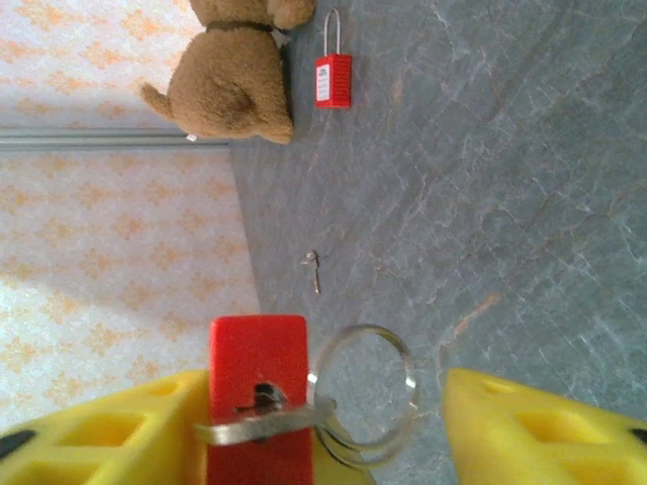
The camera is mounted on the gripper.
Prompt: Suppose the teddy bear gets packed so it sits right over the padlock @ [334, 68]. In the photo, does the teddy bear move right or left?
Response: right

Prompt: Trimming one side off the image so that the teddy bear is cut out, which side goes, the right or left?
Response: left

